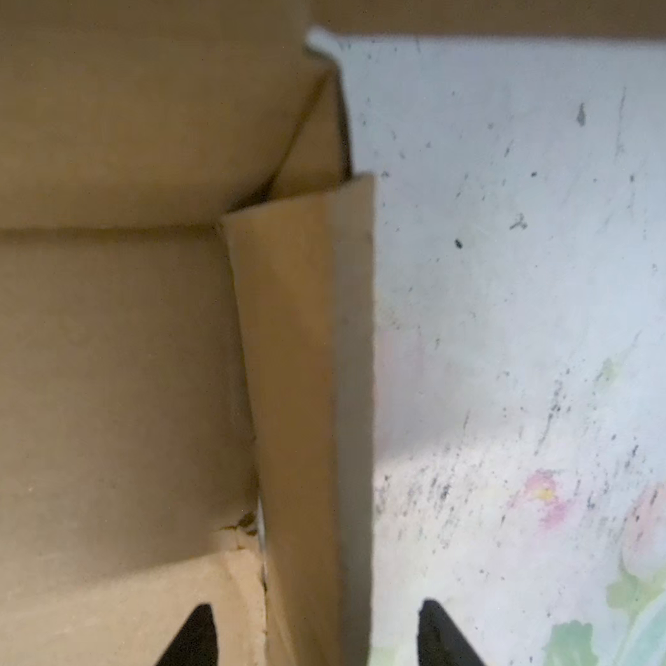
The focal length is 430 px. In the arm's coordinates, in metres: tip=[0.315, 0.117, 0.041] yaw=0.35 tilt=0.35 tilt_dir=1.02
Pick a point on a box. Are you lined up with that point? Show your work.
Box: pixel (31, 209)
Where the gripper would land: (280, 552)
Gap right in the image ~ -0.048 m
Gap up in the image ~ 0.081 m
Image right, in the arm's axes = (cos(yaw), sin(yaw)) = (cos(0.35), sin(0.35)) = (0.939, 0.343)
Image up, in the arm's axes = (-sin(yaw), cos(yaw)) = (-0.343, 0.939)
Move = gap right * image right + gap up * image up = -0.048 * (0.939, 0.343) + 0.081 * (-0.343, 0.939) = (-0.073, 0.060) m
Goal = tip + move = (0.315, 0.117) + (-0.073, 0.060) = (0.242, 0.177) m
Length of the move = sqrt((-0.073)**2 + 0.060**2) = 0.094 m
Lined up (within 0.02 m)? 0.094 >= 0.02, so no
